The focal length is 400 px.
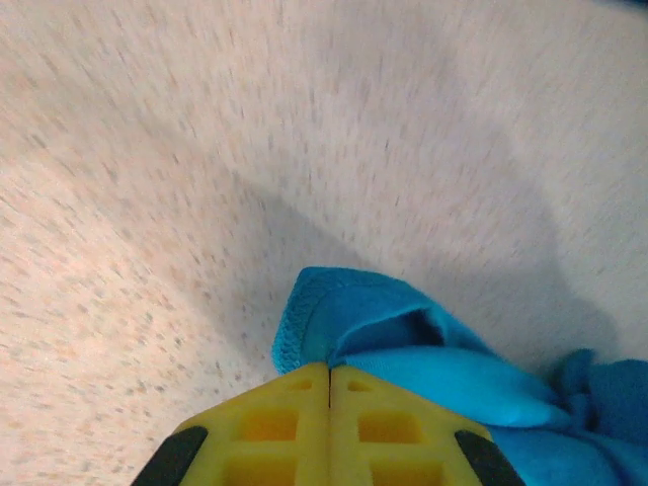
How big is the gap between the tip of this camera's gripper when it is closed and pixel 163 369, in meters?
0.151

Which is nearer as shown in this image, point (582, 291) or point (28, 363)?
point (28, 363)

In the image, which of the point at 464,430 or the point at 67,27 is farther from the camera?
the point at 67,27

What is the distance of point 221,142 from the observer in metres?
0.237

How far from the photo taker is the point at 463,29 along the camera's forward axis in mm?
328

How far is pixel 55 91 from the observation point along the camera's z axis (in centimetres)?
20.5

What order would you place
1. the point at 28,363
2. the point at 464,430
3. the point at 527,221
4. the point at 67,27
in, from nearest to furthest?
the point at 464,430, the point at 28,363, the point at 67,27, the point at 527,221

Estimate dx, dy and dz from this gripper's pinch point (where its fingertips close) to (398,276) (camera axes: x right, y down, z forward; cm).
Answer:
(5.1, -1.0, 18.2)

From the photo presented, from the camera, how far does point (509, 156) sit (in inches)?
13.07

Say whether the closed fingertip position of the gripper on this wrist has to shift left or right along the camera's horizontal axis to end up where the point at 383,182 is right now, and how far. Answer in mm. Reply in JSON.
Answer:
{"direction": "right", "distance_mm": 41}

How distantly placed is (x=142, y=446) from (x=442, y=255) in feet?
0.738

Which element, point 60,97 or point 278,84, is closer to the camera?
point 60,97

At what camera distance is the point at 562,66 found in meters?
0.374

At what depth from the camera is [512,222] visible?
0.325 m

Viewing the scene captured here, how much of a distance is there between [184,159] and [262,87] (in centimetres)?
7.0

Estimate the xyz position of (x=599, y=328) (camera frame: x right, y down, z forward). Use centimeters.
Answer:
(25.0, 7.8, 35.3)

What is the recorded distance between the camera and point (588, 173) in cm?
37.1

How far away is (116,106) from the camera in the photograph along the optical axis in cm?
21.6

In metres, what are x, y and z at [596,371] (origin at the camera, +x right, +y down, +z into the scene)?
(0.210, 0.099, 0.300)

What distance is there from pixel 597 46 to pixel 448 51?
0.668ft

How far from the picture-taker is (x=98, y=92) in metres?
0.214

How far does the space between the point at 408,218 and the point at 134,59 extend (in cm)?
20.0

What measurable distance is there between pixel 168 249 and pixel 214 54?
12.4cm

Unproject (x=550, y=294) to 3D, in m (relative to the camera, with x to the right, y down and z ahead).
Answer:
(0.193, 0.044, 0.333)

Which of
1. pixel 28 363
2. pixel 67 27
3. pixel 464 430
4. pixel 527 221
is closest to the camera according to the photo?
pixel 464 430

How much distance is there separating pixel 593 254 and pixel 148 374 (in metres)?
0.381

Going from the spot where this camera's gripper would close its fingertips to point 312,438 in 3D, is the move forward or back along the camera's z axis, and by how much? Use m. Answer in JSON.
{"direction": "back", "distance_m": 0.033}
